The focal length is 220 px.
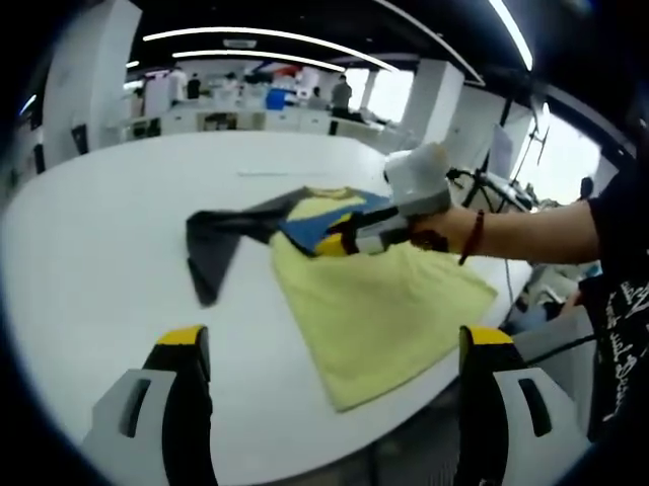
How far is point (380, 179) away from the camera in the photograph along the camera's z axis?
27.67 inches

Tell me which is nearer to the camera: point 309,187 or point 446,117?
point 309,187

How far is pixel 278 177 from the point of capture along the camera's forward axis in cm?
53.6

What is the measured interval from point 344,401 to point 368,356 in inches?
2.38

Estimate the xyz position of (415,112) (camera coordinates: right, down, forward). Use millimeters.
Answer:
(1785, -2707, 3842)

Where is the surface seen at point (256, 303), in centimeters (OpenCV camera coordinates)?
(-9.1, 7.8, 23.9)

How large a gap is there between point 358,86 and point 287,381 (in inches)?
264.06

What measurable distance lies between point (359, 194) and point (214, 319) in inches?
17.30

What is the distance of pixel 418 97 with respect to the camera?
3.67 metres

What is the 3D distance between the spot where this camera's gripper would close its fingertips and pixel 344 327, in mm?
127

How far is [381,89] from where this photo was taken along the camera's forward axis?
4.76 metres

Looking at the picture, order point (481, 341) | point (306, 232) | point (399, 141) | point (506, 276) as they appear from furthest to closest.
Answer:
point (399, 141) > point (506, 276) > point (306, 232) > point (481, 341)

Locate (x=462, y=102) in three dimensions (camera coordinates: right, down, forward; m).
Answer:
(3.037, -3.160, 3.598)

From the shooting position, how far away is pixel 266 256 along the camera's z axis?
12.02 inches

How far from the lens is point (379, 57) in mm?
4061

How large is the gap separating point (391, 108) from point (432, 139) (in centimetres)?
155.0

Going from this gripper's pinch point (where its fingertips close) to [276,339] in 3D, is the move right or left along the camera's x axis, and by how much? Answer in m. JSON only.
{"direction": "left", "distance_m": 0.058}

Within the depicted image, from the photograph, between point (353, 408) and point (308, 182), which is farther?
point (308, 182)

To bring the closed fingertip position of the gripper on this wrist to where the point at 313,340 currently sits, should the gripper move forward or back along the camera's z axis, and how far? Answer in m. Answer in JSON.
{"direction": "forward", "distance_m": 0.092}

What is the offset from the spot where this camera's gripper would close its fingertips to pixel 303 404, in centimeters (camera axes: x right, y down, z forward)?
(-2.4, 10.5, 3.2)

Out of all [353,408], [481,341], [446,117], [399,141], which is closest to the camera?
[481,341]

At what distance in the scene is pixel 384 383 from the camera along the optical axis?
186mm

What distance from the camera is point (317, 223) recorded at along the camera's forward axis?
1.275ft

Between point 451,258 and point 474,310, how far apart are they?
0.14 metres

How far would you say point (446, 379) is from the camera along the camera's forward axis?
0.633ft

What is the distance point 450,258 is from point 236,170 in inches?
22.40

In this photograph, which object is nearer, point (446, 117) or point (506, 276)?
point (506, 276)
